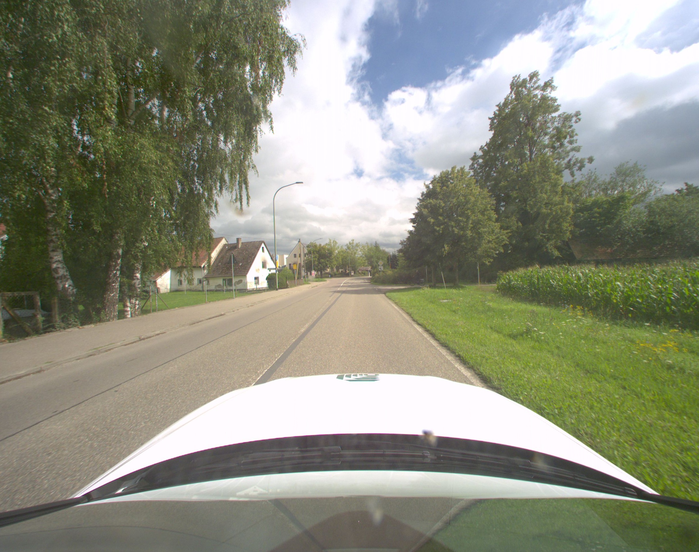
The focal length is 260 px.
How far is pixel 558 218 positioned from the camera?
24257 mm

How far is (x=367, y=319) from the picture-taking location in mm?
8788

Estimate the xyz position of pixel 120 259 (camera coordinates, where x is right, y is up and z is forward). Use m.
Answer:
(-8.07, 0.51, 9.01)

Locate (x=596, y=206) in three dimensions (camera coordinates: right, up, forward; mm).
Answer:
(27441, 7644, 29695)

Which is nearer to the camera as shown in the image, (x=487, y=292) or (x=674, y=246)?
(x=487, y=292)

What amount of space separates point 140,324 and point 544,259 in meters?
39.2

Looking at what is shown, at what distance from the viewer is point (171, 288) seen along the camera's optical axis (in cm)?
3914

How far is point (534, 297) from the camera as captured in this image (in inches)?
531

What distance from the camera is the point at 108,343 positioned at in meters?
6.02

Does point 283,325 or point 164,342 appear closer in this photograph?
point 164,342

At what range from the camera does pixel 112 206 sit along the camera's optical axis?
24.1 feet

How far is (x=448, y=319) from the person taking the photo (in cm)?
807

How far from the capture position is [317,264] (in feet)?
259

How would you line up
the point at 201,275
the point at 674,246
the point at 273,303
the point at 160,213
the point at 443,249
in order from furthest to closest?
the point at 201,275, the point at 674,246, the point at 443,249, the point at 273,303, the point at 160,213

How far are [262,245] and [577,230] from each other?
4010 cm

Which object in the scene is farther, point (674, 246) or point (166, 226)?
point (674, 246)

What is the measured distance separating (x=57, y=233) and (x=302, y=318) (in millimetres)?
7427

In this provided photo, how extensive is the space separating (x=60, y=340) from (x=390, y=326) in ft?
27.3

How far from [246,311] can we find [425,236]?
49.5ft

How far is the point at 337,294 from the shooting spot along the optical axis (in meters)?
21.0

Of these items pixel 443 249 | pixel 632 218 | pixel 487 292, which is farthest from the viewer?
pixel 632 218

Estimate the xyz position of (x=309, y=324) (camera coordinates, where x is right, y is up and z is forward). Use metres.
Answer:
(-1.44, -1.56, 8.35)

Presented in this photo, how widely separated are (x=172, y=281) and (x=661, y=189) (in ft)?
213
